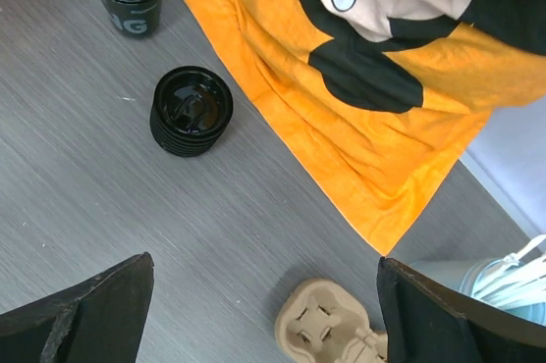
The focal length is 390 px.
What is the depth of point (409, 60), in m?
0.386
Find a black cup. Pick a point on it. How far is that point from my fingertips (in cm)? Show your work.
Where the fingertips would meet: pixel (263, 265), depth ≈ 14.9 cm
Black cup: pixel (191, 109), depth ≈ 45.1 cm
Ahead = object depth - fingertip depth = 45.1 - 14.9 = 30.2 cm
Right of the fingertips ≈ -8.9 cm
Down from the fingertips ≈ -14.7 cm
Distance = √(ahead² + right² + down²) = √(30.2² + (-8.9)² + (-14.7)²) = 34.7 cm
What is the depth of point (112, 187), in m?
0.492
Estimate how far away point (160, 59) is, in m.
0.529
